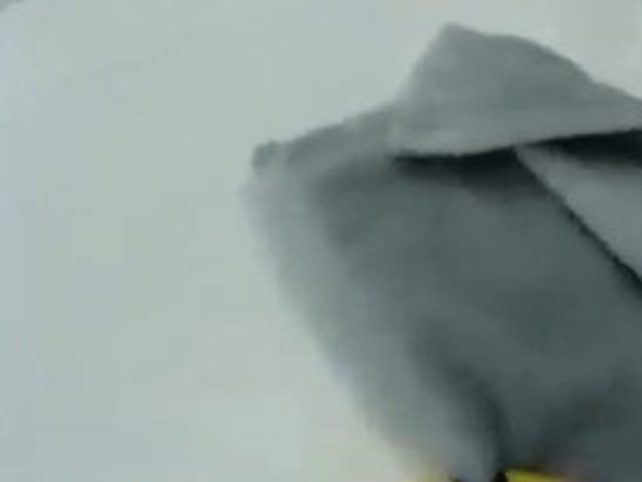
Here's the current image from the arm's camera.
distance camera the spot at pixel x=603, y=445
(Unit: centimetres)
10.6 centimetres
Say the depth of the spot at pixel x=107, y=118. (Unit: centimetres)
31.2 centimetres
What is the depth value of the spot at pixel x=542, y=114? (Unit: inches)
6.9 inches
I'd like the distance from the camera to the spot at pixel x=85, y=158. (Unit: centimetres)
27.7 centimetres
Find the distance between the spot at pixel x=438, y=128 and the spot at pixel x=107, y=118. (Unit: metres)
0.232 metres
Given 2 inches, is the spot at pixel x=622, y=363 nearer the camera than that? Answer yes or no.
No
